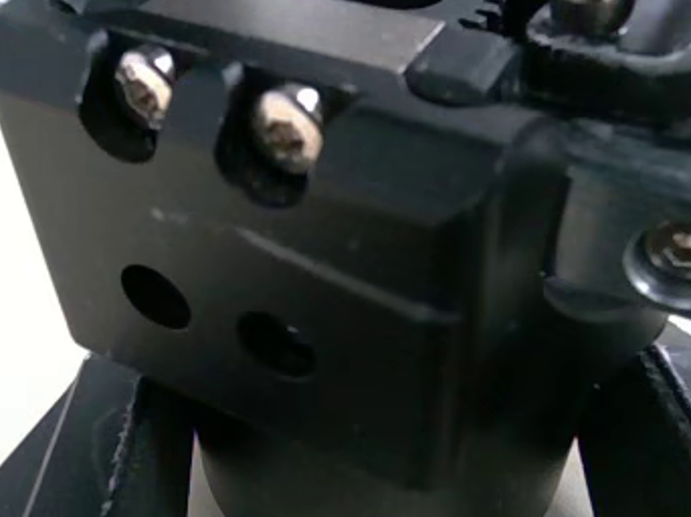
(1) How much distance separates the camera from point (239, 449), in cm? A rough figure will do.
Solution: Approximately 8 cm.
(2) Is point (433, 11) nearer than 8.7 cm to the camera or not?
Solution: Yes.
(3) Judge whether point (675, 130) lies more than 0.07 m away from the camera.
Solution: No.
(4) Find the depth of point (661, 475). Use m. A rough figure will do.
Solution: Approximately 0.07 m.
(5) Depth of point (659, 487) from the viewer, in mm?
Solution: Approximately 68 mm.
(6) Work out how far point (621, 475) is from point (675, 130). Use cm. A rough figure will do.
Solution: Approximately 4 cm.
